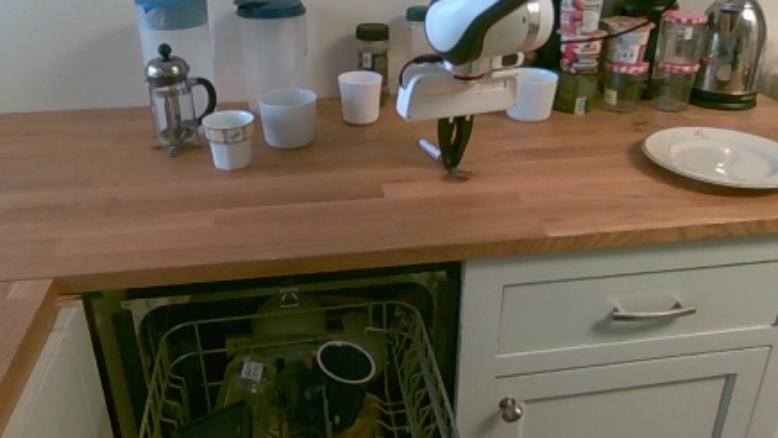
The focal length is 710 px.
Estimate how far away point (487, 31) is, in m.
0.862
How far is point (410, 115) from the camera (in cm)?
105.7
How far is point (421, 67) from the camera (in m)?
1.041
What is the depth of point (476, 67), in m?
1.029
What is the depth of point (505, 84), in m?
1.101
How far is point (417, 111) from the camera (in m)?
1.059
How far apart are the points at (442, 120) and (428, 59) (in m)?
0.104
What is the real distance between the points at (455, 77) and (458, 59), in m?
0.154
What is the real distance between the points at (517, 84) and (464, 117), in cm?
9.6
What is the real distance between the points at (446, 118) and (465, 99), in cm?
4.2
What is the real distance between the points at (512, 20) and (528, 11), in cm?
2.9
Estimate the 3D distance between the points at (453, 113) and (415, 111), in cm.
6.5
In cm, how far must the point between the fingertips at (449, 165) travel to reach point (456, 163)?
1.5
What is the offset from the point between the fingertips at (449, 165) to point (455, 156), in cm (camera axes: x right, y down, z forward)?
0.8, -1.4, -0.9
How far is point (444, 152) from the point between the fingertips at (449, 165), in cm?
3.5
